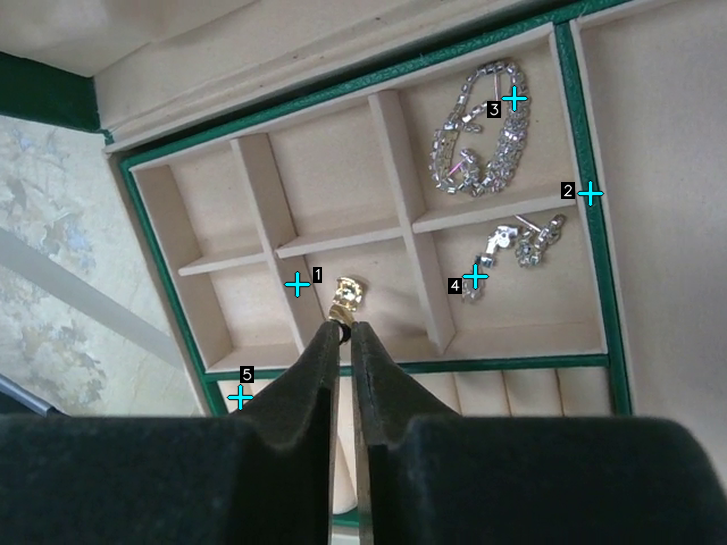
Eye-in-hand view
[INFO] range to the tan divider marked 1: 0.172 m
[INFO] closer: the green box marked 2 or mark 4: the green box marked 2
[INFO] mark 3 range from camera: 0.133 m
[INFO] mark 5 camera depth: 0.193 m
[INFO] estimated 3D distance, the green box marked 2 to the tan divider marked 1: 0.096 m
